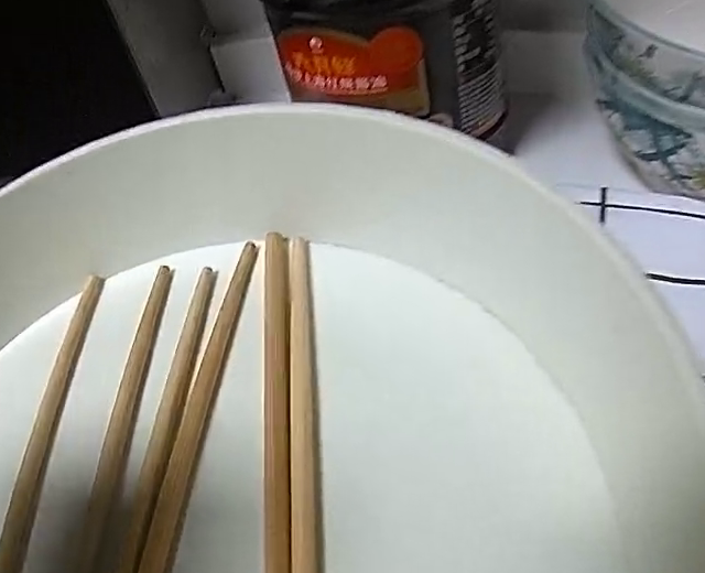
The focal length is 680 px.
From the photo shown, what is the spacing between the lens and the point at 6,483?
0.213 metres

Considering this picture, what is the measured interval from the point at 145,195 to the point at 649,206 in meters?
0.198

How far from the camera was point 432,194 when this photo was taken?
0.701ft

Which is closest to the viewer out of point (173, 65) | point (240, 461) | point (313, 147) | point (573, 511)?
point (573, 511)

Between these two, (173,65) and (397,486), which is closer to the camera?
(397,486)

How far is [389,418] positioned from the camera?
203 millimetres

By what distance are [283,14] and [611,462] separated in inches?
8.07

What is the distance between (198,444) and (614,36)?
211mm

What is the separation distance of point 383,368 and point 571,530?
7.8 cm

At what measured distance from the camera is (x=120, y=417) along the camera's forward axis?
0.714 feet

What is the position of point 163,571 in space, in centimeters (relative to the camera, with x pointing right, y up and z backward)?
(-5.5, -8.0, -17.8)

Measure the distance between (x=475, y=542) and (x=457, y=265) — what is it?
0.299 feet

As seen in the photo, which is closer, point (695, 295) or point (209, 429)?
point (209, 429)

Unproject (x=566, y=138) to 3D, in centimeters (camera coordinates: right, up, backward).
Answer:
(10.5, 7.9, -32.5)

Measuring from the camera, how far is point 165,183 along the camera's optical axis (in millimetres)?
248

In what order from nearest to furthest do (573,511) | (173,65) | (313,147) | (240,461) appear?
(573,511) → (240,461) → (313,147) → (173,65)

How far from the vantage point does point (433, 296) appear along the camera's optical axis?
23.1cm

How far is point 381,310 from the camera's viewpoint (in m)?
0.231

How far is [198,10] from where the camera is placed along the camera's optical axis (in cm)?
37.2

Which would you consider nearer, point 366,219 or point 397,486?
point 397,486

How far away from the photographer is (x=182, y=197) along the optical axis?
9.91 inches

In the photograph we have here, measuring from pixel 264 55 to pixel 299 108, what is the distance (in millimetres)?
179

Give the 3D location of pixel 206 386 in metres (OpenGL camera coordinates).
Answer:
(-0.048, -0.032, -0.220)
